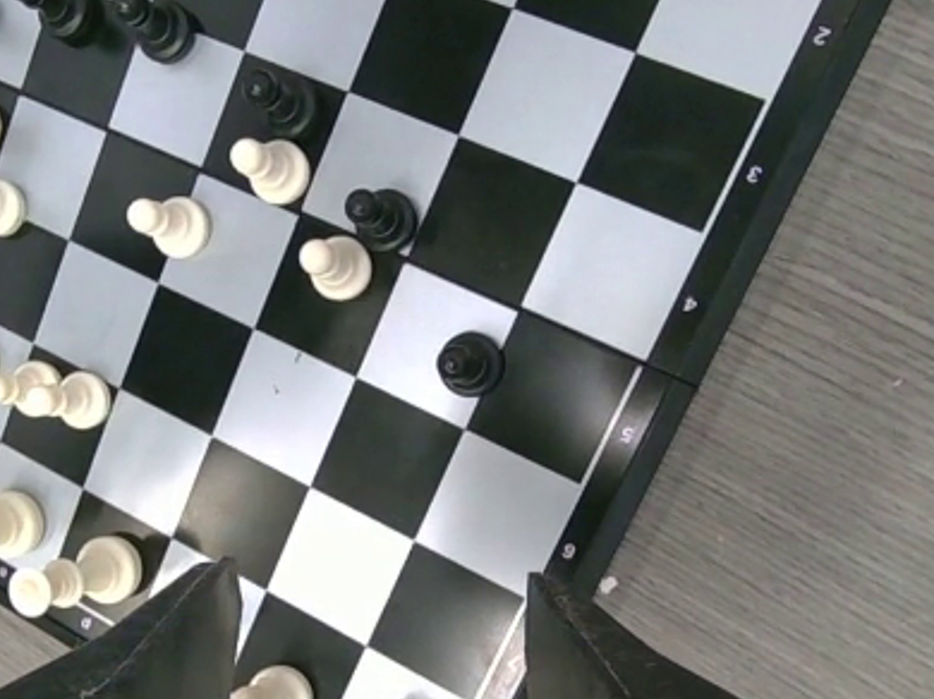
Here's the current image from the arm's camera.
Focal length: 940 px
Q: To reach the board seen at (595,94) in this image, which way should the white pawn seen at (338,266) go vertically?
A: up
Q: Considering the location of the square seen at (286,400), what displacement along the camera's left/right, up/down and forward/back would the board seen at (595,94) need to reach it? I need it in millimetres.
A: left 75, down 69 and forward 29
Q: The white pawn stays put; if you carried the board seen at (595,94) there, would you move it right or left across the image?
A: left
